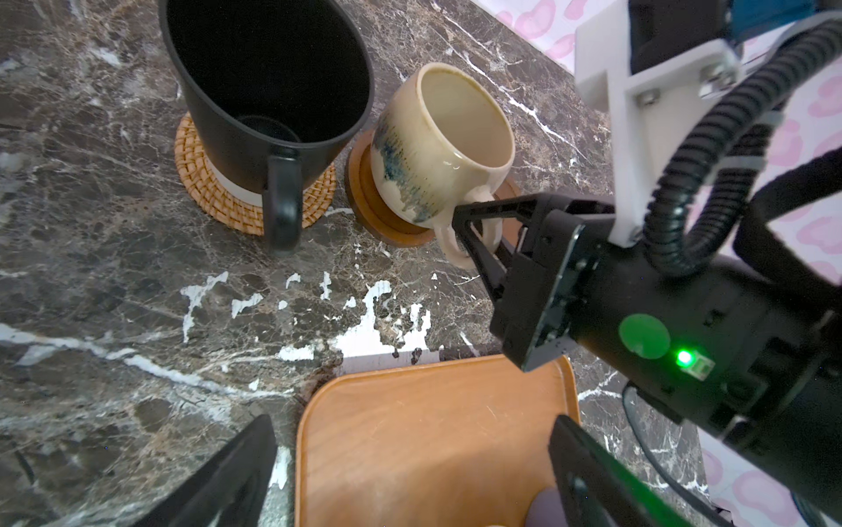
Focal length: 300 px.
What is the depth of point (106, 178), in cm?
17.6
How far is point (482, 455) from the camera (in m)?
0.272
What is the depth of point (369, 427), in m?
0.225
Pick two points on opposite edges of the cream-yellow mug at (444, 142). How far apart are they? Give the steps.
Real size ≈ 11.2 cm
Edge pixels: (414, 224), (469, 76)
Apparent size = √((469 - 414)² + (224 - 76)²) = 158 px
